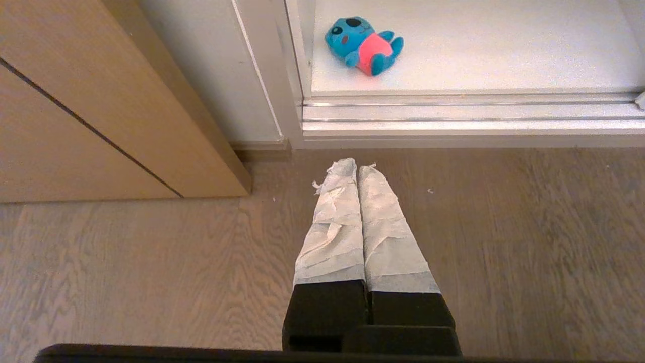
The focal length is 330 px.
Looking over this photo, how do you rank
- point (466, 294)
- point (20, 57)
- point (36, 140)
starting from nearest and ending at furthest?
1. point (20, 57)
2. point (36, 140)
3. point (466, 294)

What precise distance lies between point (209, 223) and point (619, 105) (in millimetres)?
920

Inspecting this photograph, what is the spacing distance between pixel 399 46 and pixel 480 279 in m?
0.520

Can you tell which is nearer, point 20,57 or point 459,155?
point 20,57

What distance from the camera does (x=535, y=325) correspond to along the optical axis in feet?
2.001

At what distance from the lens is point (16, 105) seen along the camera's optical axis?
0.416 m

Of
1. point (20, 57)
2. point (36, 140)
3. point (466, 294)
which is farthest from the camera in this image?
point (466, 294)

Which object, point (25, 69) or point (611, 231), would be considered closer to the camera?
point (25, 69)

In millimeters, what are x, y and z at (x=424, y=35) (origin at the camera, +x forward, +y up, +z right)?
(779, 360, 240)

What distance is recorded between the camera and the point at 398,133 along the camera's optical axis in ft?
2.368

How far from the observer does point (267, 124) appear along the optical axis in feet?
2.163

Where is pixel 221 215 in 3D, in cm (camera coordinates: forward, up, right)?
(72.2, -6.5, -22.5)

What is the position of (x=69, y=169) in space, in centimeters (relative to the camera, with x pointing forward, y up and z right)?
(58.5, 3.0, -45.9)

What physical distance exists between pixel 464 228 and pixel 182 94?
585 millimetres

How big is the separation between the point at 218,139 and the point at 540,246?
66.1cm

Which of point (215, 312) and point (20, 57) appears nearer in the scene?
point (20, 57)

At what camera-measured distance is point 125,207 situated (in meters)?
0.741

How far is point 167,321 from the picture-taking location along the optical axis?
2.131 ft

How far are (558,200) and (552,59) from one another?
1.057ft

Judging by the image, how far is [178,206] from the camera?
73.4 centimetres

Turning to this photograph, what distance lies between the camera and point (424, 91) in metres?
0.726

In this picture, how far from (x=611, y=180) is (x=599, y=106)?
163 millimetres

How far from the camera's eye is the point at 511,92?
2.350 ft
